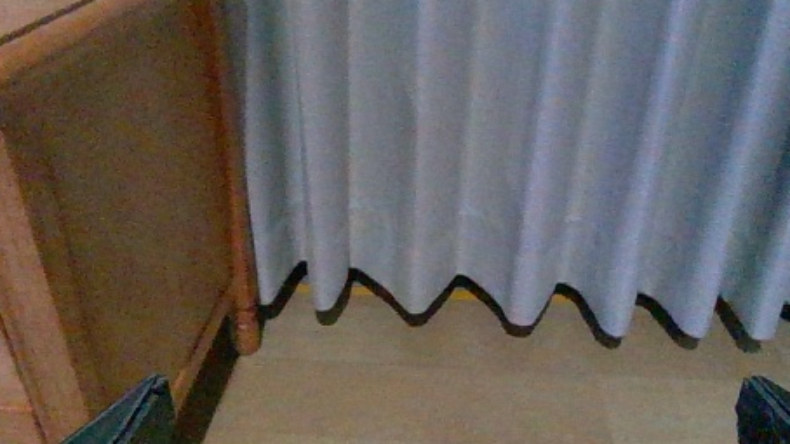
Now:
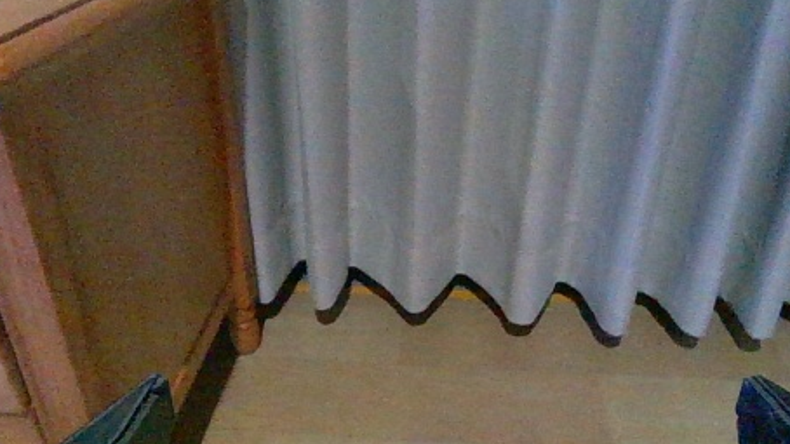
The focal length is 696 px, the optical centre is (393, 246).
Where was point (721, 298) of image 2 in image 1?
[722, 299]
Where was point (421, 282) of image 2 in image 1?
[422, 284]
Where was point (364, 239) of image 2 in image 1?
[365, 240]
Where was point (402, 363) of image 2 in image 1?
[403, 364]
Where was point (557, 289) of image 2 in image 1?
[558, 290]
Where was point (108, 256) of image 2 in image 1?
[109, 257]
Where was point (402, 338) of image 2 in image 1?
[403, 339]
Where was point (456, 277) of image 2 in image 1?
[457, 278]
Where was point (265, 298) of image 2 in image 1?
[265, 299]
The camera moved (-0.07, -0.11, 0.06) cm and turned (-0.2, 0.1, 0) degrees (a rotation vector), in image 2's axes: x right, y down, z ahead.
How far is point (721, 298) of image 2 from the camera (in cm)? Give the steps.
Same point in image 1: (722, 299)
Lens distortion: small
Corrected for the turn = (722, 299) rotated by (0.2, -0.1, 0) degrees = (720, 297)
Disparity in x = 720 - 721 = -1 px, too small to triangulate
Depth ~ 99.4 cm
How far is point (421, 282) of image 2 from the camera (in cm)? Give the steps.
Same point in image 1: (422, 284)
Lens distortion: small
Corrected for the turn = (422, 284) rotated by (0.2, -0.1, 0) degrees = (421, 282)
Disparity in x = 421 - 421 = 0 px, too small to triangulate
Depth ~ 93.7 cm
